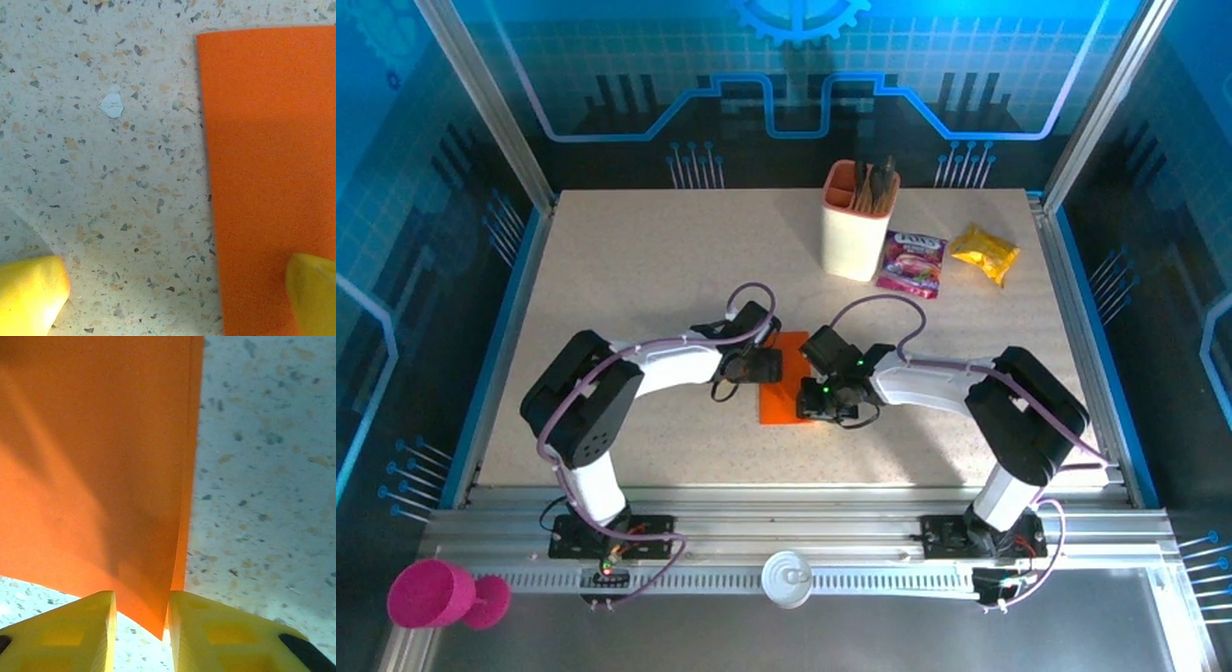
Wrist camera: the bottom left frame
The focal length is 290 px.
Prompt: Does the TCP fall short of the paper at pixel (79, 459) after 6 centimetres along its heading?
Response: no

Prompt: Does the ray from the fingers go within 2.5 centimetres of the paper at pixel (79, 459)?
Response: no

